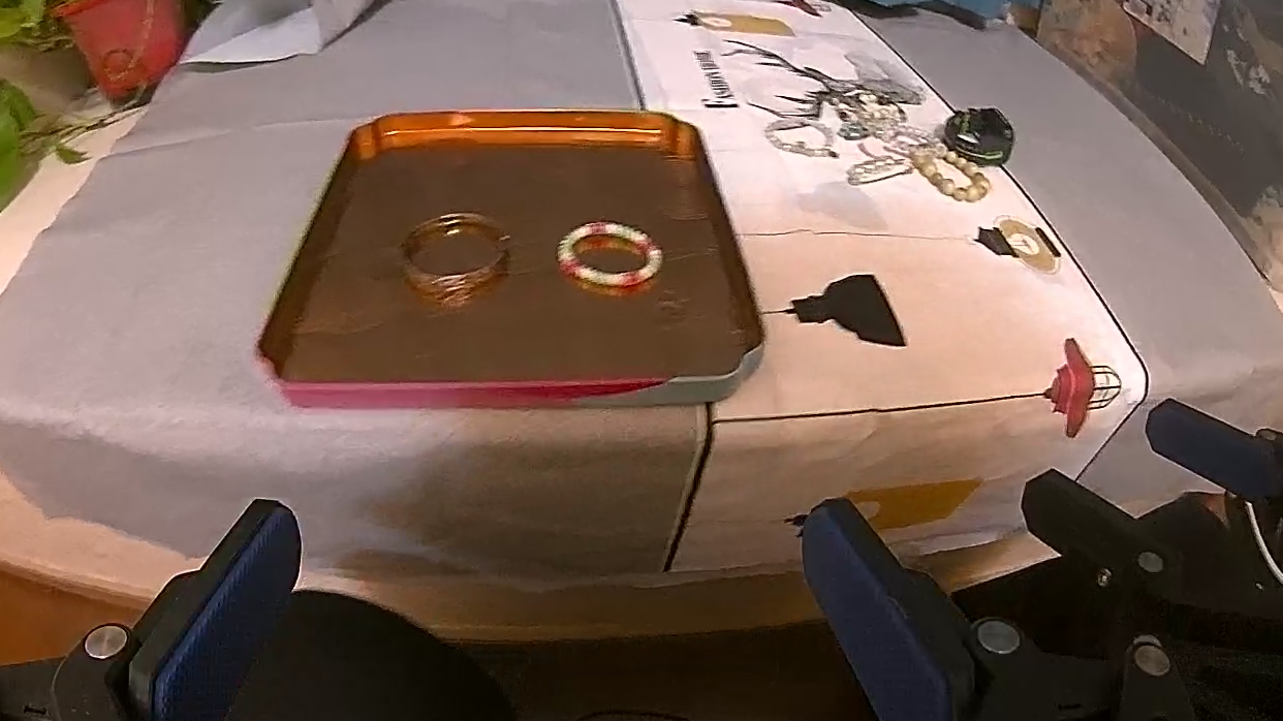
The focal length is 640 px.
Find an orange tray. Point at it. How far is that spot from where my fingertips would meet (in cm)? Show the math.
Where the fingertips would meet: pixel (549, 488), depth ≈ 13.1 cm
Orange tray: pixel (350, 336), depth ≈ 32.7 cm
Ahead = object depth − fingertip depth = 32.7 − 13.1 = 19.6 cm
Right of the fingertips ≈ -10.6 cm
Down from the fingertips ≈ -2.7 cm
Distance = √(ahead² + right² + down²) = √(19.6² + (-10.6)² + (-2.7)²) = 22.4 cm
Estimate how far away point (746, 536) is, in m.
0.358
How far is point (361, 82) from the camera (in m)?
0.548
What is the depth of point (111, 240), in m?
0.400
